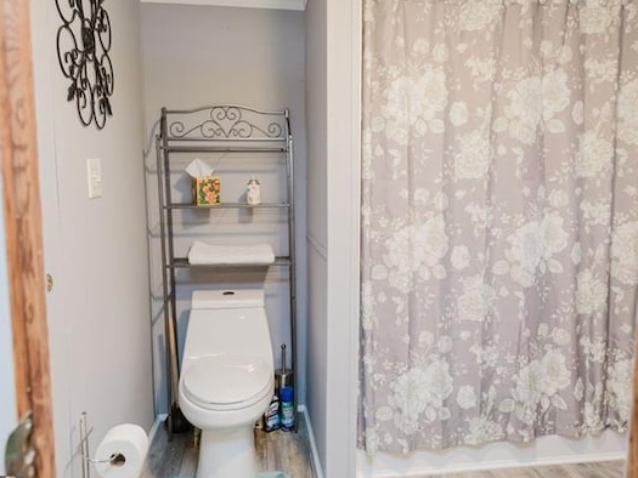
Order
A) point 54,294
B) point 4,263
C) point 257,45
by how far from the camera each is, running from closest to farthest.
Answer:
1. point 4,263
2. point 54,294
3. point 257,45

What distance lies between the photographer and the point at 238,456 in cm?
220

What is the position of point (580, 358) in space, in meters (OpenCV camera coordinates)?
(1.25, 0.57, 2.34)

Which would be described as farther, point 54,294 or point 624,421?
point 624,421

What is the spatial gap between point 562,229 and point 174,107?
2.04 meters

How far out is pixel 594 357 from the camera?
2.34 m

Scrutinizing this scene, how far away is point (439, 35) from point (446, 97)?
26 centimetres

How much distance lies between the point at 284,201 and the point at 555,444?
6.16ft

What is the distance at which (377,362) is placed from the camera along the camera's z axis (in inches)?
87.3

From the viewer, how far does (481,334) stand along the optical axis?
227 cm

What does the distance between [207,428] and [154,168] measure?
1.38 meters

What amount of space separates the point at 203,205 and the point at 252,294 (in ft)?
1.74

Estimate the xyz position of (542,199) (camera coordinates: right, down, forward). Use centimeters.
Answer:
(102, -18, 223)

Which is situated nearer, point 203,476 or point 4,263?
point 4,263

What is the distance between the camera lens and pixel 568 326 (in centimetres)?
230

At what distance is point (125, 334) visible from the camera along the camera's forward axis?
2234mm

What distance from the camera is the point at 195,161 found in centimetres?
258

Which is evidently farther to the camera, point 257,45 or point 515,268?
point 257,45

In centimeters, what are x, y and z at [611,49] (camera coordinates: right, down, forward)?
(130, -84, 217)

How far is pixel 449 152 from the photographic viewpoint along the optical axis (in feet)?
7.07

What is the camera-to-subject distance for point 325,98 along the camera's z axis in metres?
2.08

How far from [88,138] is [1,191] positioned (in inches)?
51.0

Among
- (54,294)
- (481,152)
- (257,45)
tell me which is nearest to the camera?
(54,294)
